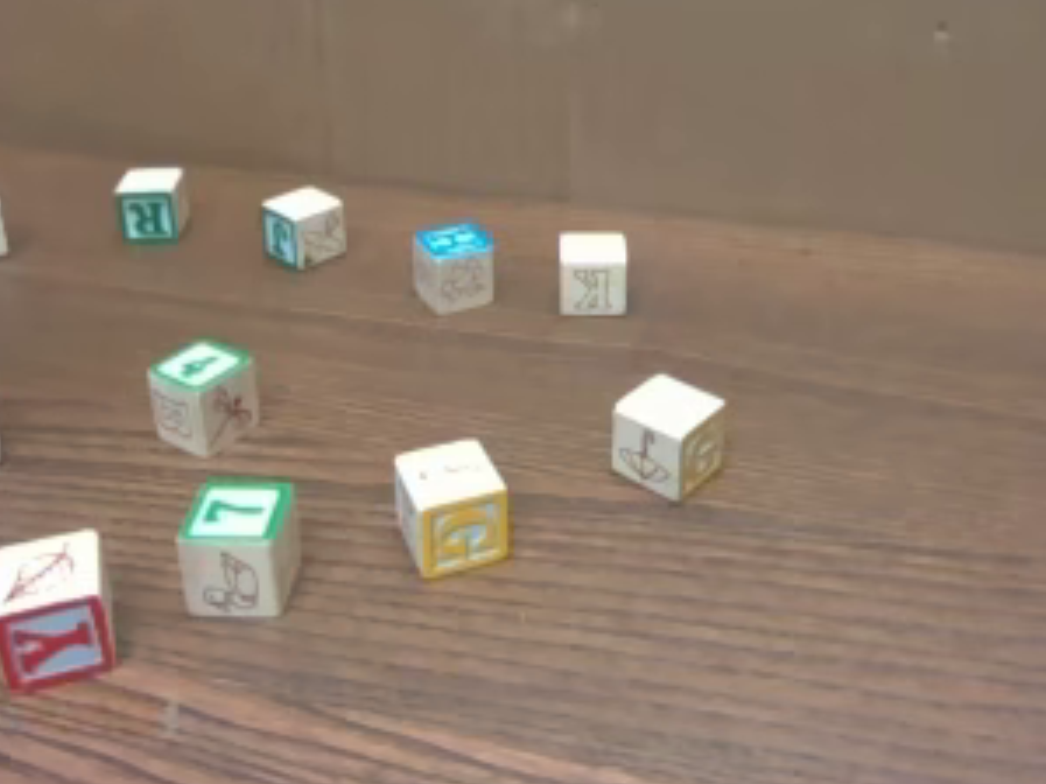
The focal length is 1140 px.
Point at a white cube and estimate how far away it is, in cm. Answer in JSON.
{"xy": [666, 435], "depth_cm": 39.5}
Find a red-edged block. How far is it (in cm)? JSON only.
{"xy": [54, 645], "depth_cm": 32.2}
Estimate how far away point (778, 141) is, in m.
0.604
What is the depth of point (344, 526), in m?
0.392
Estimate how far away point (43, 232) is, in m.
0.609
